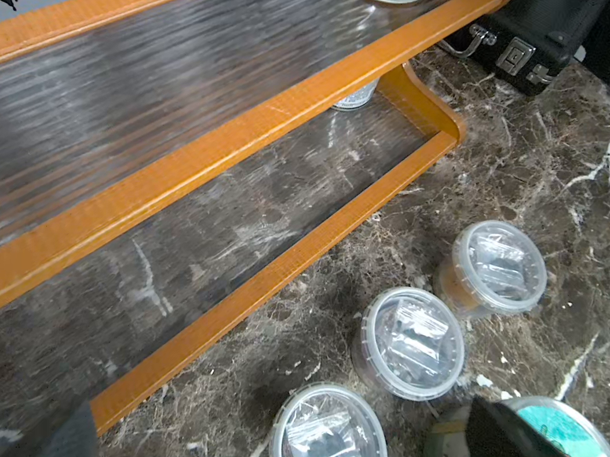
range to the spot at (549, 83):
48.2 cm
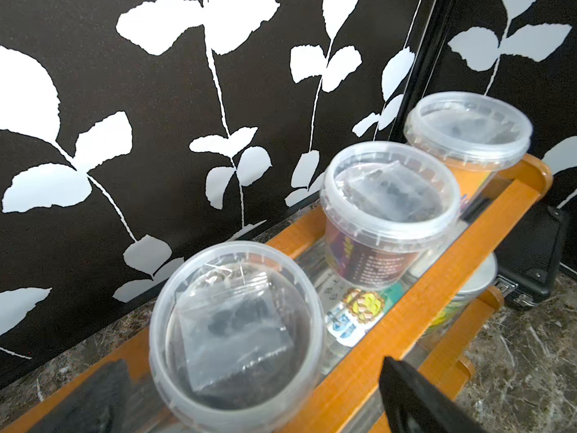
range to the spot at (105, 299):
44.7 cm
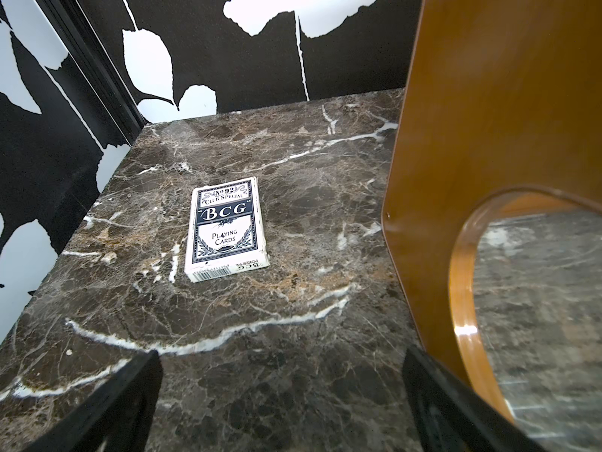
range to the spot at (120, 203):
27.6 cm
